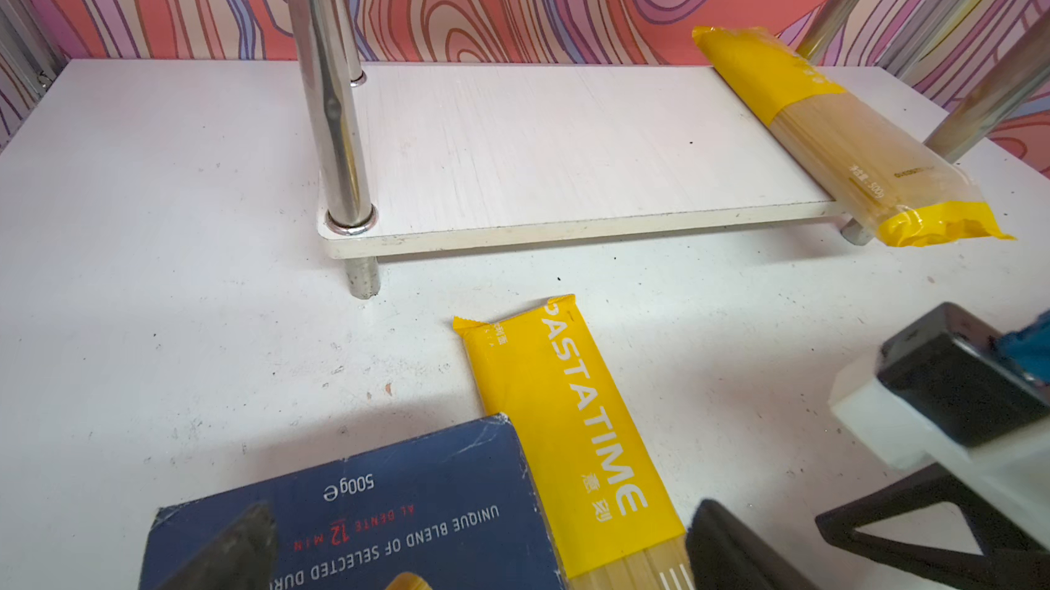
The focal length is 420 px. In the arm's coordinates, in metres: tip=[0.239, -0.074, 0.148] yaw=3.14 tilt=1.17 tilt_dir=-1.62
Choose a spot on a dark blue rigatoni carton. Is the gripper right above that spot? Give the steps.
Dark blue rigatoni carton: at (416, 579)
Spot straight below the gripper: (454, 582)
Offset right in the image ≈ -0.013 m
Offset up in the image ≈ 0.001 m
Image right, in the arm's axes = (cos(yaw), sin(yaw)) = (cos(3.14), sin(3.14)) = (-1.000, 0.002)
Image up, in the arm's axes = (-sin(yaw), cos(yaw)) = (-0.002, -1.000)
Move = offset right × image right + offset up × image up = -0.013 × (-1.000, 0.002) + 0.001 × (-0.002, -1.000) = (0.013, -0.001) m
Goal = tip + move = (0.239, -0.074) + (0.013, -0.001) = (0.252, -0.075) m
Length of the move = √(0.013² + (-0.001)²) = 0.013 m
Lined up (within 0.02 m)? 0.013 < 0.02, so yes
